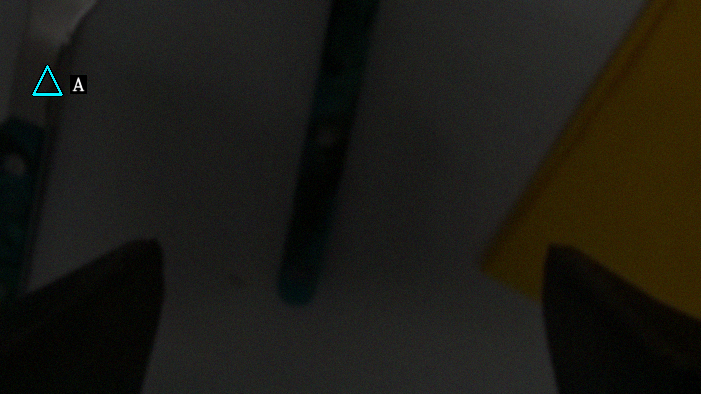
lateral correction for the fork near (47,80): left
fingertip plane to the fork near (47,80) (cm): 6.5
